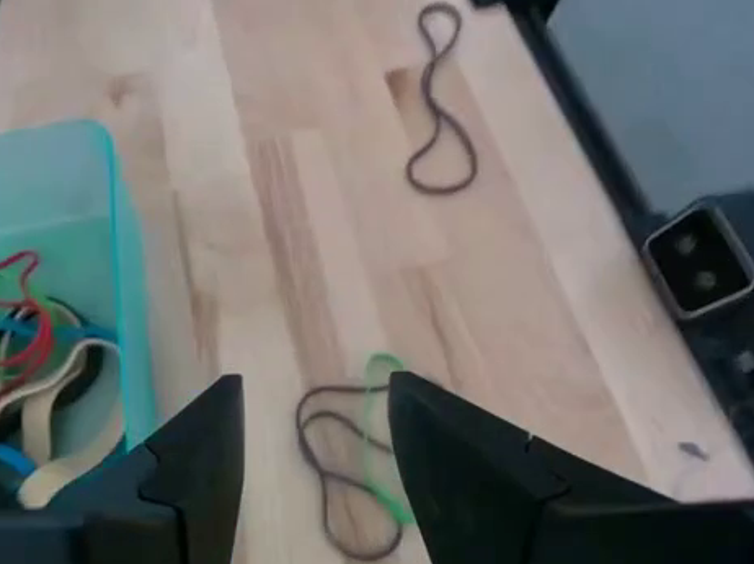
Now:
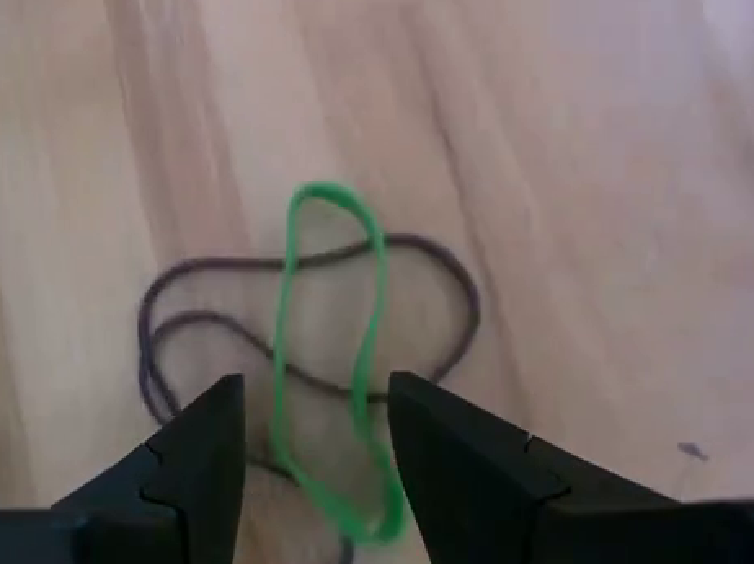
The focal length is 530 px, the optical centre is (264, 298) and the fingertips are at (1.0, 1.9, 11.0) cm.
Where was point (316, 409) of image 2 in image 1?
[383, 459]
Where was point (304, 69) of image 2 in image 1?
[370, 296]
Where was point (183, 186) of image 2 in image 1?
[314, 351]
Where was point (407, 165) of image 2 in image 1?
[421, 344]
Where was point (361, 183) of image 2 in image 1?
[400, 353]
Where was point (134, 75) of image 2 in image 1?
[289, 296]
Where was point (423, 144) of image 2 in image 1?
[428, 334]
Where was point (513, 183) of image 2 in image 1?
[472, 355]
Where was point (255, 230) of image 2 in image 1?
[350, 373]
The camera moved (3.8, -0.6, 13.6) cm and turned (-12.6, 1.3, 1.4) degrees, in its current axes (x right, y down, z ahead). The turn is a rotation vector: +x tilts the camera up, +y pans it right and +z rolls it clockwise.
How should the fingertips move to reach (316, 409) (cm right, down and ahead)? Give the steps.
Match in image 1: (383, 459)
Lens distortion: small
Corrected for the turn = (383, 459) rotated by (12.6, -1.3, -1.4) degrees = (368, 335)
Shift in y = 335 - 409 = -74 px
Pixels from centre = 335 - 298 = 37 px
Depth = (focal length × move down - pixels from centre × move ahead) / shift = (530 × (-0.6) - 37 × 13.6) / (-74) = (-318 - 503.2) / (-74) = -821.2 / (-74) = 11.1 cm
Right of the camera = (x - centre x) × depth / focal length = (316 - 264) × 11.1 / 530 = 1.1 cm
Down from the camera = (y - centre y) × depth / focal length = (409 - 298) × 11.1 / 530 = 2.3 cm
From the fingertips = (right, down, depth) - fingertips = (1.1, 2.3, 11.1) - (1.0, 1.9, 11.0) = (0.1, 0.4, 0.1) cm
If I closed now, would that point be between the fingertips? yes
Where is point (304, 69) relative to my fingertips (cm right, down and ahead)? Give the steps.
Match in image 1: (370, 296)
Lens distortion: small
Corrected for the turn = (370, 296) rotated by (12.6, -1.3, -1.4) degrees = (359, 175)
Shift in y = 175 - 69 = 106 px
Pixels from centre = 175 - 298 = -123 px
Depth = (focal length × move down - pixels from centre × move ahead) / shift = (530 × (-0.6) - (-123) × 13.6) / 106 = (-318 - (-1672.8)) / 106 = 1354.8 / 106 = 12.8 cm
Right of the camera = (x - centre x) × depth / focal length = (304 - 264) × 12.8 / 530 = 1.0 cm
Down from the camera = (y - centre y) × depth / focal length = (69 - 298) × 12.8 / 530 = -5.5 cm
From the fingertips = (right, down, depth) - fingertips = (1.0, -5.5, 12.8) - (1.0, 1.9, 11.0) = (0.0, -7.4, 1.8) cm
If I closed now, would that point be between the fingertips? no
